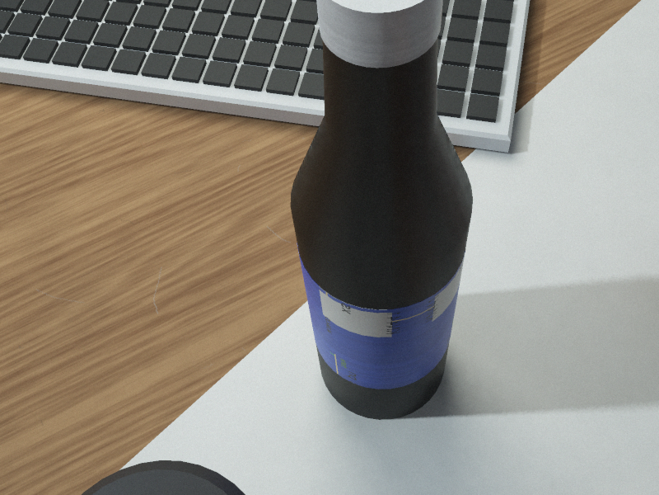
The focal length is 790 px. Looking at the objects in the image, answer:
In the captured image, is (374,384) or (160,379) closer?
(374,384)

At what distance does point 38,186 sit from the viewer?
443 mm

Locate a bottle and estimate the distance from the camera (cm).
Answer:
[381, 209], 22.7 cm

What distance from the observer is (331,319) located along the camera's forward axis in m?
0.285

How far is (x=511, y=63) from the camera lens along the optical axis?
450 millimetres

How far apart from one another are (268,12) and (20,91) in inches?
6.29

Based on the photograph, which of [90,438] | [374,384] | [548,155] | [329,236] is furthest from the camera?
[548,155]

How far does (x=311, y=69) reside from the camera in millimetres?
453

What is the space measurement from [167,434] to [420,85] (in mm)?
232

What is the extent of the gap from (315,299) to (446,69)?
21.3 cm

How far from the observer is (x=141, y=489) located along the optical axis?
24.3 centimetres

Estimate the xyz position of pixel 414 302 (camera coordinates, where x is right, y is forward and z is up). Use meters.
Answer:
(0.029, 0.263, -0.018)

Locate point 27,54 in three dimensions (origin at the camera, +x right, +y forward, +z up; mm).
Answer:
(-182, 472, 116)

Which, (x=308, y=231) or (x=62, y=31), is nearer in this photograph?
(x=308, y=231)

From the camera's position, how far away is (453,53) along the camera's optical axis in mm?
452

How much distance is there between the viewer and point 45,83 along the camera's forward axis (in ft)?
1.553

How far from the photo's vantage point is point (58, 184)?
44.3cm

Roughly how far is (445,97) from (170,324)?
0.193 metres
